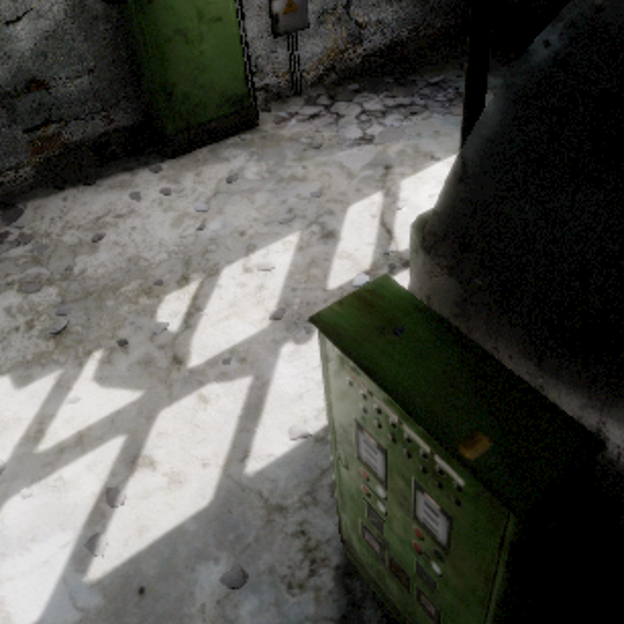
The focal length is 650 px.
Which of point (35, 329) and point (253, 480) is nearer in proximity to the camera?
point (253, 480)

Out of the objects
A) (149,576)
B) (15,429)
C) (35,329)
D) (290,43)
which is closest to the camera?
(149,576)

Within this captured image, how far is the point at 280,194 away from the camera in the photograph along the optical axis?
8308mm

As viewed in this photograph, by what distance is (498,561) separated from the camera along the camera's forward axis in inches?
110

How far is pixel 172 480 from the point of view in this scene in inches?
218

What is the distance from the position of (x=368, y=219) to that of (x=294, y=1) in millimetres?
3846

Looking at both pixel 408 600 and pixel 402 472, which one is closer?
pixel 402 472

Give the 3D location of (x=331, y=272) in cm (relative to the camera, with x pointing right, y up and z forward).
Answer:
(24, 46, 717)

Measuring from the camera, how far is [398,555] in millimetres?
3858

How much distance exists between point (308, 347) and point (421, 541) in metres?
3.14

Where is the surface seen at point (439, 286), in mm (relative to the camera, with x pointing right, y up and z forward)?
(679, 143, 3365)

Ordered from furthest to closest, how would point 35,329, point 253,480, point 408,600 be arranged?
1. point 35,329
2. point 253,480
3. point 408,600

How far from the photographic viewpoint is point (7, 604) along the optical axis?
4988 millimetres

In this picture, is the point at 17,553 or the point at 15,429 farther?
the point at 15,429

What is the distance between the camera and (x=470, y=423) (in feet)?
8.85

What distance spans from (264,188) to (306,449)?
3981 millimetres

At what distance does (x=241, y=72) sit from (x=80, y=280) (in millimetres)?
3699

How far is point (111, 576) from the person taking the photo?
5042 mm

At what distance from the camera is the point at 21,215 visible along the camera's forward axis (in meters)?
8.41

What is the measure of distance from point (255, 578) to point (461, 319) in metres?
2.70

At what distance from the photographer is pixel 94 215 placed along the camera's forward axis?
8295mm

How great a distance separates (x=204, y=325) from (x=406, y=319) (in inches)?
154

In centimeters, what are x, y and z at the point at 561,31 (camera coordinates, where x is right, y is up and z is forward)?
(123, 138, 298)
